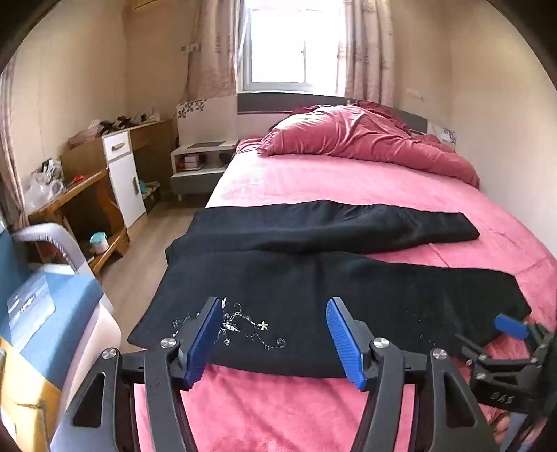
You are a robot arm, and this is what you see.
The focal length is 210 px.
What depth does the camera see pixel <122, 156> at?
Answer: Along the camera's viewing axis, pixel <122, 156> is 41.9 inches out.
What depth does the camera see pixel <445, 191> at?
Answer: Along the camera's viewing axis, pixel <445, 191> is 29.4 inches out.
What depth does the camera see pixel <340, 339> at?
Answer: Along the camera's viewing axis, pixel <340, 339> is 3.6 inches out.
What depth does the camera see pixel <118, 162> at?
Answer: Along the camera's viewing axis, pixel <118, 162> is 40.7 inches out.
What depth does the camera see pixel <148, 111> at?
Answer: Along the camera's viewing axis, pixel <148, 111> is 60.9 inches out.
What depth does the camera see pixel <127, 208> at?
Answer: Along the camera's viewing axis, pixel <127, 208> is 46.9 inches out.
